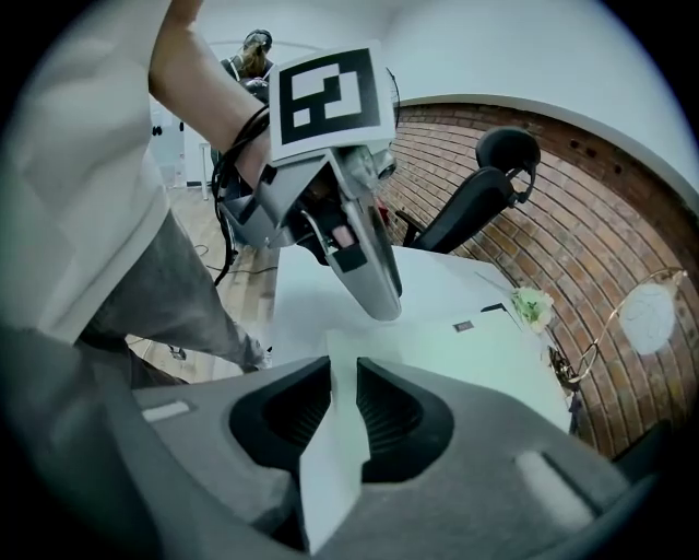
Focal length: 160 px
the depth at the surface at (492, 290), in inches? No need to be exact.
15 inches.

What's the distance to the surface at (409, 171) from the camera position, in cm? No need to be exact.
Its depth is about 113 centimetres.

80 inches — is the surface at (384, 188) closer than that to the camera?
yes

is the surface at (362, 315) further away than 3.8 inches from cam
yes

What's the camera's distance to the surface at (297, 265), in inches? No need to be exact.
10 inches from the camera.

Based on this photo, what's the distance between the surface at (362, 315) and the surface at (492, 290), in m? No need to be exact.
It comes to 0.44 metres.

